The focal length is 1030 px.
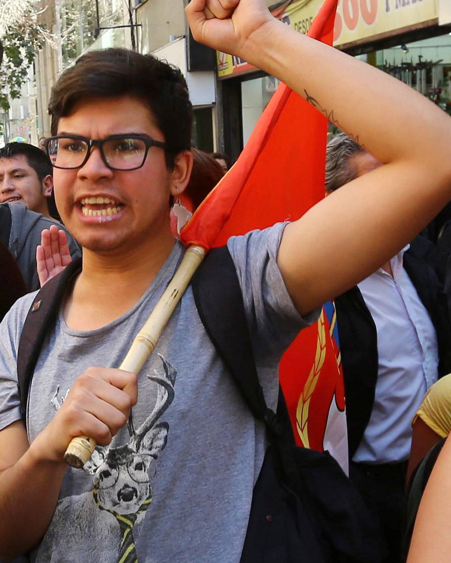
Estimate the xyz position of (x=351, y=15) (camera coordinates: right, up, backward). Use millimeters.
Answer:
(1463, 3060, -11976)

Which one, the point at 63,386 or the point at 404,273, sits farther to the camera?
the point at 404,273

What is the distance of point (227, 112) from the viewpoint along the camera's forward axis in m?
19.0

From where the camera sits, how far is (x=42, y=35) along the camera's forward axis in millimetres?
25319

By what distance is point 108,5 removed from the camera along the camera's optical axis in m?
27.7

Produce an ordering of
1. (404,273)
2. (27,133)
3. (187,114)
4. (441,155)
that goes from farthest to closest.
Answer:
(27,133), (404,273), (187,114), (441,155)

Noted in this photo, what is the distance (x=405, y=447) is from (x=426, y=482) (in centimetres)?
168

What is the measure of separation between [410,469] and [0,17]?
25468 millimetres

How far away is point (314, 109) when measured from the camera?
8.32 feet

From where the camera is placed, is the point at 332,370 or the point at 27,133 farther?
the point at 27,133

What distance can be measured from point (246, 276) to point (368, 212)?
289 millimetres

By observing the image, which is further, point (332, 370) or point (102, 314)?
point (332, 370)

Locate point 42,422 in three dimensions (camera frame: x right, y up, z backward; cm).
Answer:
(-34, -27, -196)

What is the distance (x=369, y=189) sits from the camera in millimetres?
1819

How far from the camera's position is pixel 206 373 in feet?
6.24

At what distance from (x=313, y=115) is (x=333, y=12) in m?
0.27

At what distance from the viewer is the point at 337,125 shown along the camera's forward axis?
74.4 inches

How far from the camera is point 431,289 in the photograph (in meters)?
3.95

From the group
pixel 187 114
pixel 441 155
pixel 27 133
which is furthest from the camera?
pixel 27 133

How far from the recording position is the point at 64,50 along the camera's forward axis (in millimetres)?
33499

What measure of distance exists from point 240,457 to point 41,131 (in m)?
37.2

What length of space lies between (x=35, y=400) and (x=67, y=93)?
60 cm

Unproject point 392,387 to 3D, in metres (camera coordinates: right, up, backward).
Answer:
(0.58, -0.37, -3.55)
